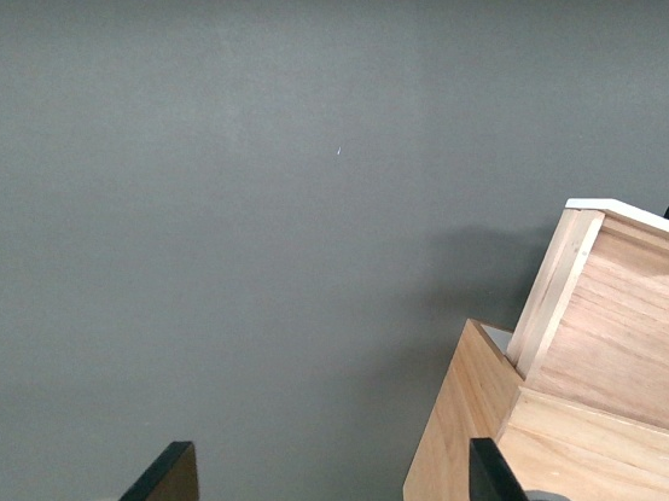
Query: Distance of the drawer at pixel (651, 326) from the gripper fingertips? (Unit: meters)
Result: 0.42 m.
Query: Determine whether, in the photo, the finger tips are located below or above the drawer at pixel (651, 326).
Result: Below.
